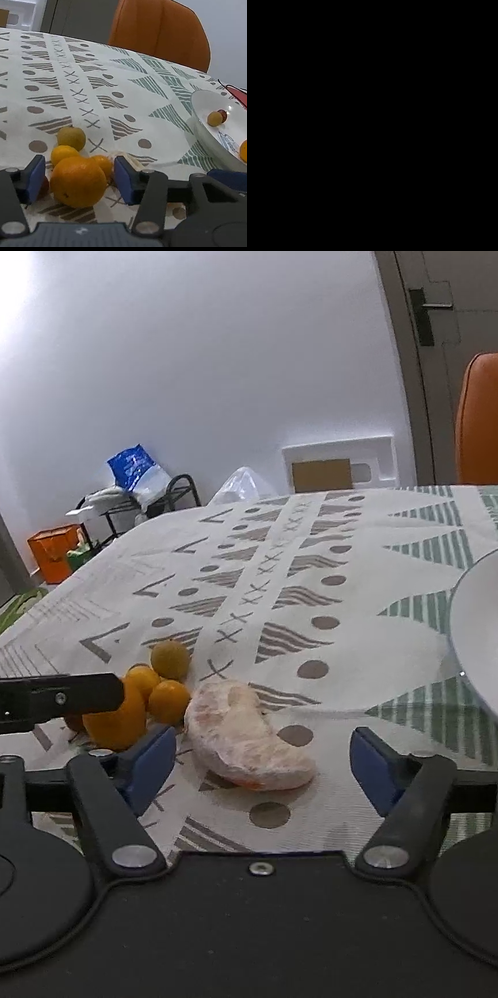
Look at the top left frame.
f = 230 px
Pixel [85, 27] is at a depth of 1.631 m.
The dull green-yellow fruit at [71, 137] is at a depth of 0.214 m.
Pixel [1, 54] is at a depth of 0.316 m.
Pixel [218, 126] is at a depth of 0.394 m.
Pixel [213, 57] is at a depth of 1.264 m.
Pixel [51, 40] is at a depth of 0.423 m.
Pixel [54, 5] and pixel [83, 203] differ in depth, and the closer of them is pixel [83, 203].
